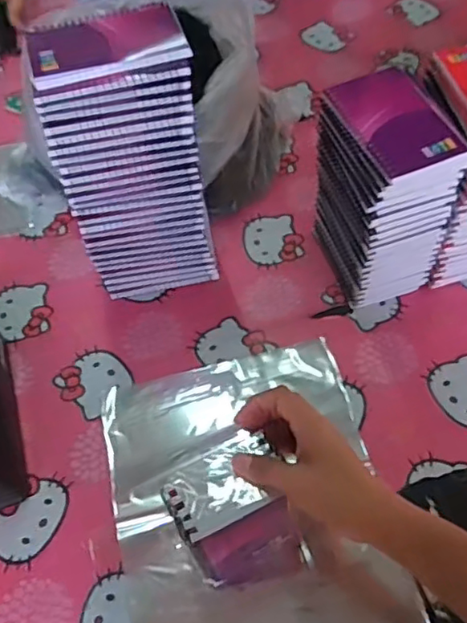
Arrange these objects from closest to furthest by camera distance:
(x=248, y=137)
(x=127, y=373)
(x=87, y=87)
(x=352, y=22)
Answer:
(x=87, y=87)
(x=127, y=373)
(x=248, y=137)
(x=352, y=22)

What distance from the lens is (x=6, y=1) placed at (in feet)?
3.525

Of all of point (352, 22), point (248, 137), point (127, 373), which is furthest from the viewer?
point (352, 22)

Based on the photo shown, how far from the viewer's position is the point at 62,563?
568mm

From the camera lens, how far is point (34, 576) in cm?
56.6

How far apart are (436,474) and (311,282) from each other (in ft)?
0.885

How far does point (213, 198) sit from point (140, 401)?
0.281 metres

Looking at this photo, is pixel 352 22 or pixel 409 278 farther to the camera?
pixel 352 22

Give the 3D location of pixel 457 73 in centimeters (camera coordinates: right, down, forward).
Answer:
(22.7, -24.0, 59.9)

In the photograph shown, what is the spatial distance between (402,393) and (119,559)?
33.6cm

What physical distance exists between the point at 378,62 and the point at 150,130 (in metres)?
0.562

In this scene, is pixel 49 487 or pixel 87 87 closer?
pixel 87 87

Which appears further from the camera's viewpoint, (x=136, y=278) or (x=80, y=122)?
(x=136, y=278)

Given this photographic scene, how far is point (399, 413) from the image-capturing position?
62.4cm

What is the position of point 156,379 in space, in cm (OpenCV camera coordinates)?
(-8.6, 7.7, 67.3)

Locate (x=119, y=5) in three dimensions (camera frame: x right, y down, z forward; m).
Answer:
(-0.158, -0.428, 0.858)

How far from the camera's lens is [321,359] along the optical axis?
657mm

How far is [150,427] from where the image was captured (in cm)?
63.9

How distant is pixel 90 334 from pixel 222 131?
29.7cm

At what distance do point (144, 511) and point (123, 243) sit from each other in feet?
0.943

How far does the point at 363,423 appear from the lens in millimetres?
616

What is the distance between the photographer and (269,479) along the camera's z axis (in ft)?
1.445

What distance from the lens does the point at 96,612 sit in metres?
0.542
